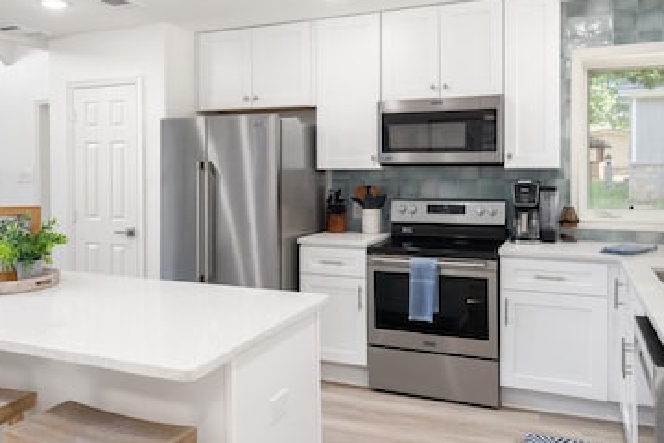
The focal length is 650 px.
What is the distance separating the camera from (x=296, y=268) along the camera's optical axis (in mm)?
4130

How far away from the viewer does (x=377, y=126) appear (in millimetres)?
4188

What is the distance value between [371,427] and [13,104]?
427 centimetres

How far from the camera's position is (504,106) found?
3926 millimetres

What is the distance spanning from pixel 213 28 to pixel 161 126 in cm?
82

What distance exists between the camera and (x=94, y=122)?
15.4 ft

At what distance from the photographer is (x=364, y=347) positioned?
395 centimetres

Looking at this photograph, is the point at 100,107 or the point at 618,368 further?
the point at 100,107

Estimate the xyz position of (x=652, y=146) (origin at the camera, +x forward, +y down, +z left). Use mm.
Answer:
(4081, -441, -1906)

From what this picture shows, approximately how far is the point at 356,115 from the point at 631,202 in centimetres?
176

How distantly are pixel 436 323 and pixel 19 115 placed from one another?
13.3 feet

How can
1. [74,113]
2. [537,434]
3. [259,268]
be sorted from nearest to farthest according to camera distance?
[537,434]
[259,268]
[74,113]

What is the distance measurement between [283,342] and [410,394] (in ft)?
6.87

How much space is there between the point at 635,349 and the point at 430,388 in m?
1.72

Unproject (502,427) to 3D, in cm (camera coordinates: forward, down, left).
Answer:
(344, 108, -89)

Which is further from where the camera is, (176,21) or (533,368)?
(176,21)

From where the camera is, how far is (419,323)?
150 inches

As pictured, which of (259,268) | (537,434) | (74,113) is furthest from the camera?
(74,113)

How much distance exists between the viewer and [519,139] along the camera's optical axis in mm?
3932

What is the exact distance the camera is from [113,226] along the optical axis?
4.61m

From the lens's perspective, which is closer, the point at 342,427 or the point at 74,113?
the point at 342,427

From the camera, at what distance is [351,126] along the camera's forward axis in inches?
169

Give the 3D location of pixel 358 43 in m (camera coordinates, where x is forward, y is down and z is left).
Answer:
(4.24, -1.14, -0.16)
